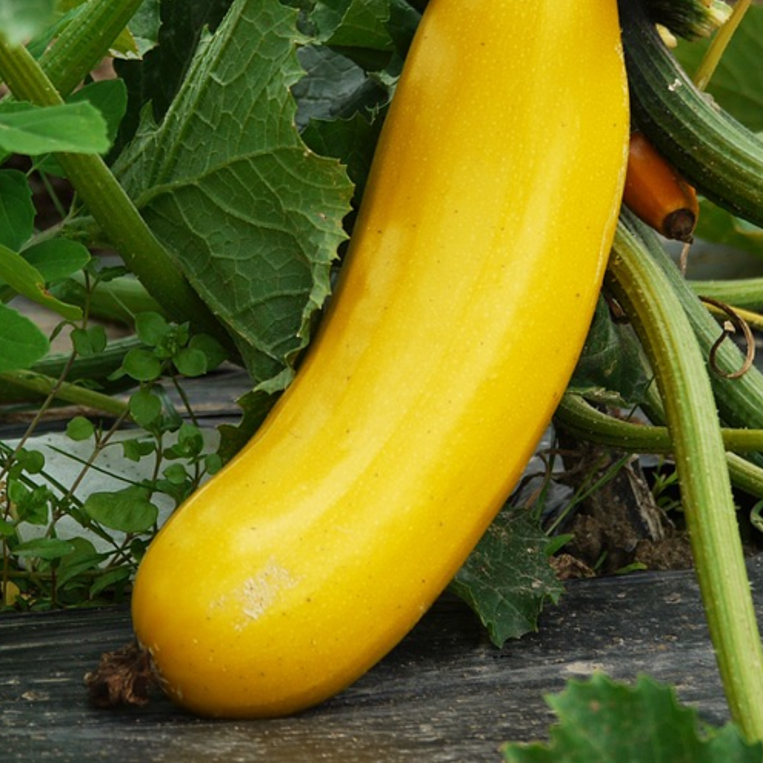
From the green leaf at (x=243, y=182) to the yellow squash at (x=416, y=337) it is 0.078 m.
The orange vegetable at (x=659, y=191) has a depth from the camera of 0.617 m.
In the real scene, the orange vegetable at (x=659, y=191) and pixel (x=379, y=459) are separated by 0.137 m, point to point.
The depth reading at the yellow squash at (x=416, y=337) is 0.546 m.
